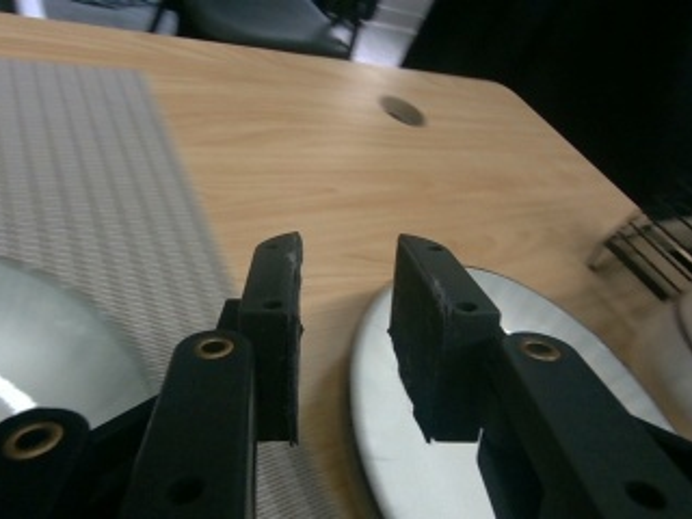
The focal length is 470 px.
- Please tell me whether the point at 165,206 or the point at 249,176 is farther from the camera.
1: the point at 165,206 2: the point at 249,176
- 2
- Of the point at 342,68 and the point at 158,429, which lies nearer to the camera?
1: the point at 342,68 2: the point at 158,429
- 2
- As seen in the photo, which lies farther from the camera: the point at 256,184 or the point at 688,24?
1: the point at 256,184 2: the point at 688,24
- 2
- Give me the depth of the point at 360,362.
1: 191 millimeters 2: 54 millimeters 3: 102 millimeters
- 1
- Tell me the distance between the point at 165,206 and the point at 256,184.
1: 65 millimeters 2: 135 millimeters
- 1
